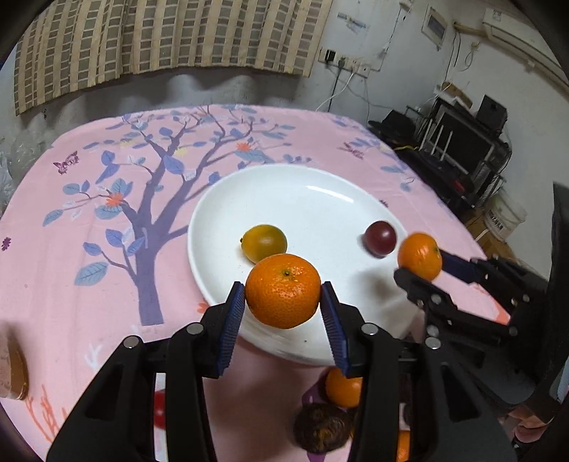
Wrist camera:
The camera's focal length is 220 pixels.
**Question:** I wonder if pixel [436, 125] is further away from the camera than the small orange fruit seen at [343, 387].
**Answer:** yes

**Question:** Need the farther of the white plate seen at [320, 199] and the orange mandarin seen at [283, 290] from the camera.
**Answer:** the white plate

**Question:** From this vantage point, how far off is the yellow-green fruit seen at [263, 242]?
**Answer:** about 18.8 cm

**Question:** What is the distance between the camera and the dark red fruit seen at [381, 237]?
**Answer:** about 23.1 cm

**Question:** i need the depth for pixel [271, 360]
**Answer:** about 15.3 cm

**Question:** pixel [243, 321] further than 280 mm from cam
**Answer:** no

